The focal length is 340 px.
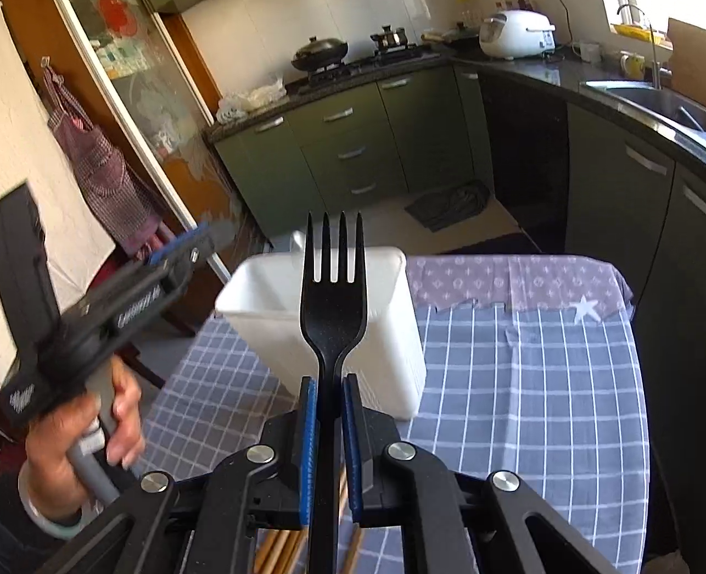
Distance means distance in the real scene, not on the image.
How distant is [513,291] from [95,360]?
0.40 metres

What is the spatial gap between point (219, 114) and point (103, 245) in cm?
102.0

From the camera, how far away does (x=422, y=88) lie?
1.45 metres

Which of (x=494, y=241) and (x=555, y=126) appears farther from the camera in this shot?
(x=494, y=241)

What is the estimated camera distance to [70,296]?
32.43 inches

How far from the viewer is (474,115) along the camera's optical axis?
4.672 ft

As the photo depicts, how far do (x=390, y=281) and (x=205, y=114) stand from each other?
184.8 cm

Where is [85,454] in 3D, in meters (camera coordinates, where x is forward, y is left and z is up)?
(0.132, 0.154, -0.096)

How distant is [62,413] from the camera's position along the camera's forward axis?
111mm

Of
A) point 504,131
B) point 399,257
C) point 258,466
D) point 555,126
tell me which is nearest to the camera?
point 258,466

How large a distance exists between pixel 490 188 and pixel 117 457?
6.100 feet

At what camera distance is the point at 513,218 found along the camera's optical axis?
1.49 metres

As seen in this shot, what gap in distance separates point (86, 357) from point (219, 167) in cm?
175.4

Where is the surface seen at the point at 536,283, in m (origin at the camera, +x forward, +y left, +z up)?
(0.372, -0.225, 0.007)

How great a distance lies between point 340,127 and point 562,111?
43.34 inches

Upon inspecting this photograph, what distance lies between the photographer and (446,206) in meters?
1.79

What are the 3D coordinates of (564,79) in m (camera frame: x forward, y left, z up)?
(0.719, -0.641, 0.620)

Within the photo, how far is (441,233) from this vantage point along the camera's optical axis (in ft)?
5.43

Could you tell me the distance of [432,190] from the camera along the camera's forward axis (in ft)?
6.16

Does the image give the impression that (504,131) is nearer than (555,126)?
No

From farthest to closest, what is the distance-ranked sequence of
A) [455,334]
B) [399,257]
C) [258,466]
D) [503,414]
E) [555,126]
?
1. [555,126]
2. [455,334]
3. [503,414]
4. [399,257]
5. [258,466]

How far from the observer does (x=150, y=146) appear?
1.05 metres

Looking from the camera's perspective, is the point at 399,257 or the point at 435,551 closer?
the point at 435,551
